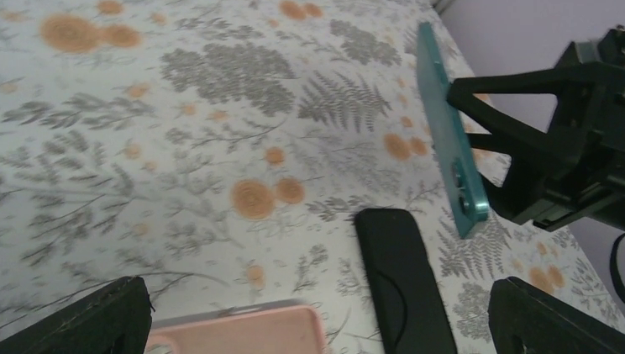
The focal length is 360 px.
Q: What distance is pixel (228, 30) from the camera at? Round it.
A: 0.42 meters
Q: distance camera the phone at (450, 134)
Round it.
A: 0.23 meters
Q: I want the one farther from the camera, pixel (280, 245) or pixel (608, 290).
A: pixel (608, 290)
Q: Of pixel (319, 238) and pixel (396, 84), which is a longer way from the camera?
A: pixel (396, 84)
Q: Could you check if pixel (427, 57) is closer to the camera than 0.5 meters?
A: yes
